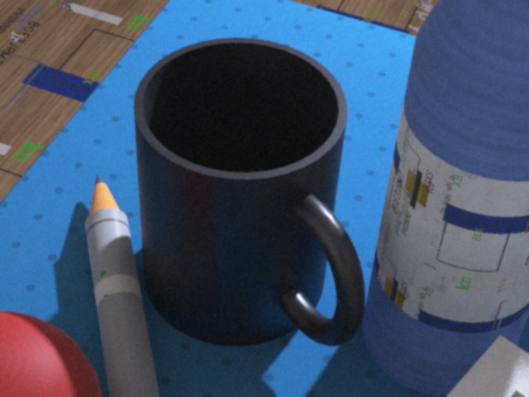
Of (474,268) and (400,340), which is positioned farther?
(400,340)

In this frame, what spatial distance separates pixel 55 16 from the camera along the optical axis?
1895mm

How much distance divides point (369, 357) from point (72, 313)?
118 millimetres

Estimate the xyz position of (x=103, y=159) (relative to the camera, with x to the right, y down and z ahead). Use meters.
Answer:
(-0.073, -0.018, 0.469)

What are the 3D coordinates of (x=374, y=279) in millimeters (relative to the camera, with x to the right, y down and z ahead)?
(41, 30, 382)

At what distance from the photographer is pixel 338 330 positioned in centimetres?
35.6

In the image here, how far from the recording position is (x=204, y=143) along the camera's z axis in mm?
417

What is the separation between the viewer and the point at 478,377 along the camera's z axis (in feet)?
1.006

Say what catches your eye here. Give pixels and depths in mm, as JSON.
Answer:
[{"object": "mug", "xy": [244, 226], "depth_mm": 351}]

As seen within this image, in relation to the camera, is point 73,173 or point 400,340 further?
point 73,173

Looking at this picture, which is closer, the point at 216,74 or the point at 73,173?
the point at 216,74

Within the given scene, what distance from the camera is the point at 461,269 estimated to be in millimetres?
338

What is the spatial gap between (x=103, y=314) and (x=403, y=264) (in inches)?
4.58

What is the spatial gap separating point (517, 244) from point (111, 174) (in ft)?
0.661

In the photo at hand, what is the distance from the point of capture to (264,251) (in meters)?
0.363

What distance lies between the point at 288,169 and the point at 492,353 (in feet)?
0.285

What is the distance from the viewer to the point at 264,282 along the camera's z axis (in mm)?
376

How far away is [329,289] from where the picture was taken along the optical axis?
423mm
